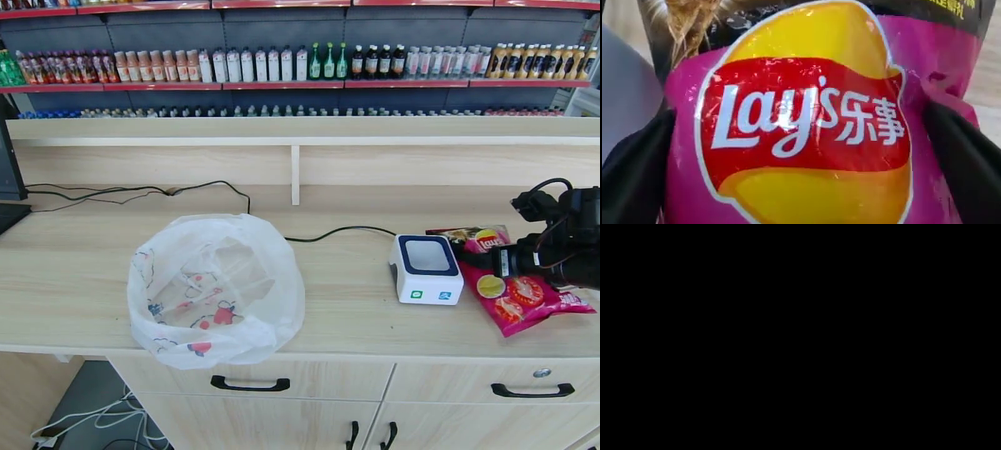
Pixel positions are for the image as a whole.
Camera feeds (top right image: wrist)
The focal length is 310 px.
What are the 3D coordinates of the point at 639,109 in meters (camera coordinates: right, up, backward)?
(-0.081, 0.001, -0.150)

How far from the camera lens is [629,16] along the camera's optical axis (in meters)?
0.200

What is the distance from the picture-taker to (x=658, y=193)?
0.091 m

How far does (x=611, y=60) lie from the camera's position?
12.6 centimetres

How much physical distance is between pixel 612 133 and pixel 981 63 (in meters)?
0.211

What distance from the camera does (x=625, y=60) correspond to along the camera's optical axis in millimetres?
134

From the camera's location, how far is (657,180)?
9.0cm

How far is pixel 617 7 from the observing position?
201 mm

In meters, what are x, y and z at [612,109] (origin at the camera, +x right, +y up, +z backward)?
(-0.083, 0.001, -0.131)

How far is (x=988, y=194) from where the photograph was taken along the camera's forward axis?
84mm

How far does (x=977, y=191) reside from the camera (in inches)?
3.46

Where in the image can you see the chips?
[802, 129]
